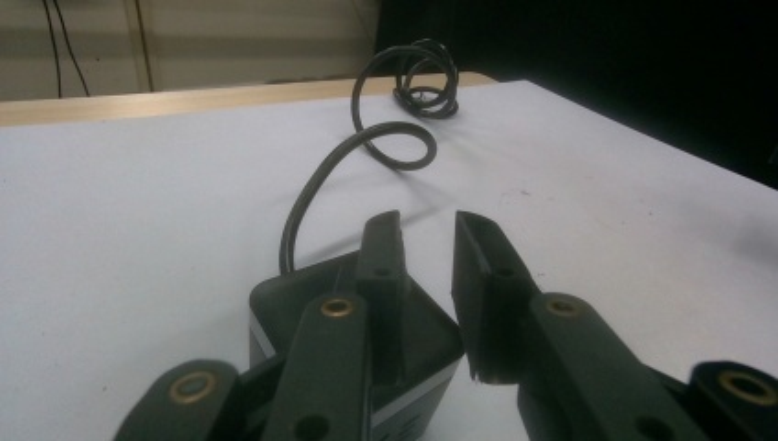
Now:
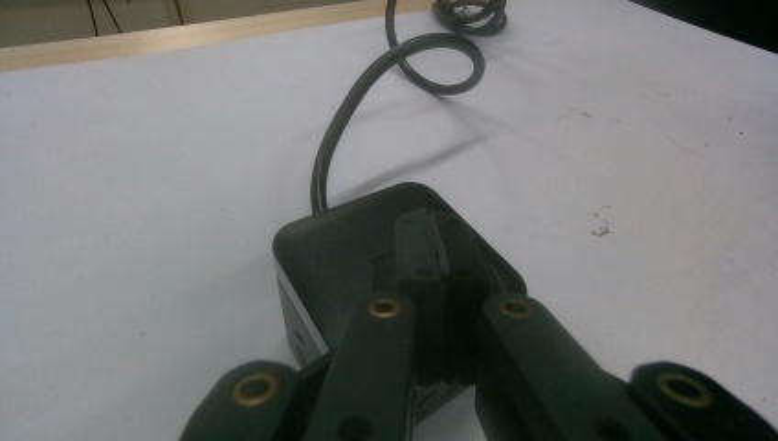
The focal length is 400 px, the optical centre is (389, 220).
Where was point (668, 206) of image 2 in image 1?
[594, 274]
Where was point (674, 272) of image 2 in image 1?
hidden
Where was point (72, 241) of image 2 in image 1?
[36, 296]
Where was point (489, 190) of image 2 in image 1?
[440, 256]
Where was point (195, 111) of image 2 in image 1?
[169, 174]
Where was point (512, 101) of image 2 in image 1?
[462, 178]
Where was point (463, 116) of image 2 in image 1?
[418, 189]
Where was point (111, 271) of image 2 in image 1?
[75, 325]
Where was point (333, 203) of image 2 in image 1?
[299, 265]
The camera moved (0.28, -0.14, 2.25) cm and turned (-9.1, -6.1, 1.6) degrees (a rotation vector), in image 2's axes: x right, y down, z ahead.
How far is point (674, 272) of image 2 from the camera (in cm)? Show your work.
Match in image 1: hidden, so can't triangulate
Depth by eye: about 20.5 cm
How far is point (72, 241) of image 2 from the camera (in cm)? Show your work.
Match in image 1: (36, 296)
Lens distortion: small
Without the rotation = (36, 296) rotated by (9.1, 6.1, -1.6) degrees = (112, 236)
Disparity in x = 112 - 72 = 40 px
Pixels from centre = 112 - 389 = -277 px
Depth = (focal length * move right - pixels from centre * move ahead) / disparity = (400 * 0.28 - (-277) * 2.25) / 40 = (112 - (-623.25)) / 40 = 735.25 / 40 = 18.4 cm
